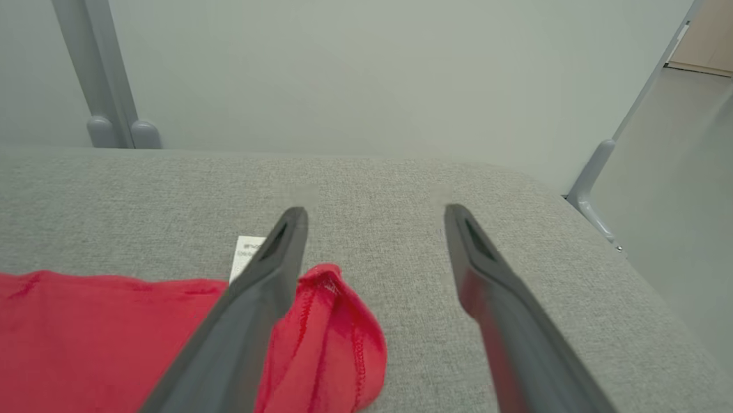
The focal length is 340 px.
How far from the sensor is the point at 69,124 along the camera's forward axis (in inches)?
21.23

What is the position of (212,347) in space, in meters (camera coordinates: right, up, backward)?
(-0.028, -0.026, -0.063)

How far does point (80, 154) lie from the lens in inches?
10.69

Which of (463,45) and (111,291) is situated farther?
(463,45)

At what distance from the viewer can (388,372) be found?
167mm

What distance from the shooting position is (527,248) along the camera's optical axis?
0.851ft

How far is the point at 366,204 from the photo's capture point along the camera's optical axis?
26.5 centimetres

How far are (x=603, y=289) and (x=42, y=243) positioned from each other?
1.165 feet

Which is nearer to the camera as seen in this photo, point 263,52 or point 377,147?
point 263,52

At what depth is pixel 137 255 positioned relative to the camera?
0.626 ft

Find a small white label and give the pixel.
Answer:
[248,252]

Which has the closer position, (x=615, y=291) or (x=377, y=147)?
(x=615, y=291)

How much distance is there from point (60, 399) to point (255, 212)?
0.14 meters

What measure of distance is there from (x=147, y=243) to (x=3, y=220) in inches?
3.52

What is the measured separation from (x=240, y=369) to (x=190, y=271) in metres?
0.15

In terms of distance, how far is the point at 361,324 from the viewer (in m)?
0.17

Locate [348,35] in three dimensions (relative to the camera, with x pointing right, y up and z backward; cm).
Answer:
(-2.8, 26.3, -51.2)

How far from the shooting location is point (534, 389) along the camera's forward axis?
60mm
